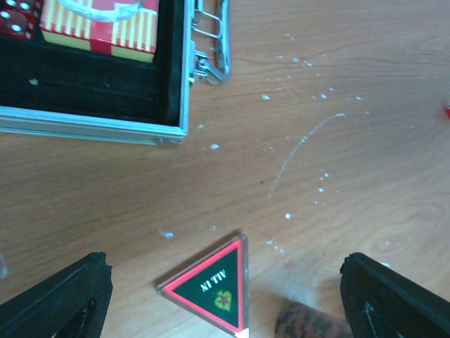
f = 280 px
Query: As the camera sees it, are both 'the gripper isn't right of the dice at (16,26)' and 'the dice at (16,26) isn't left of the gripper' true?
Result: No
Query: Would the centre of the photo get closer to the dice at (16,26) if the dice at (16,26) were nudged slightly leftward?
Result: No
